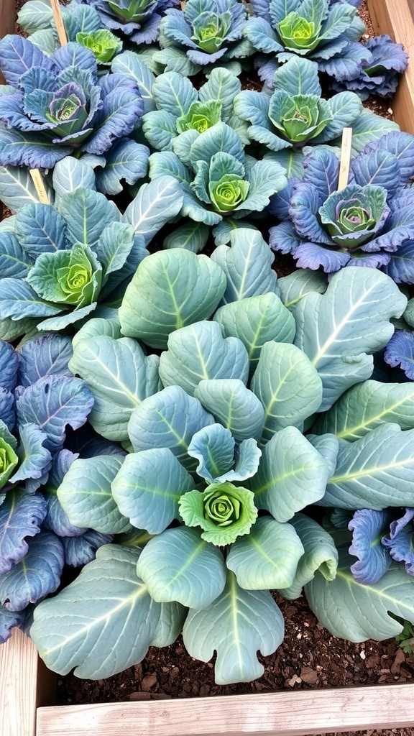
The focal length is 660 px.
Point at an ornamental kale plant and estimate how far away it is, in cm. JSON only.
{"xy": [218, 176], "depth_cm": 149.2}
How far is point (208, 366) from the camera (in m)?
1.13
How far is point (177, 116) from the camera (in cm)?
162.6
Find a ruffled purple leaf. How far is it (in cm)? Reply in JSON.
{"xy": [55, 407], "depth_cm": 117.9}
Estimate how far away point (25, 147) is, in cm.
152.4
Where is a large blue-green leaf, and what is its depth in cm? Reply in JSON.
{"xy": [104, 618], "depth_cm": 107.2}
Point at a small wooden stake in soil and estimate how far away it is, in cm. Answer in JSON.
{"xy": [345, 158], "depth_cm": 144.5}
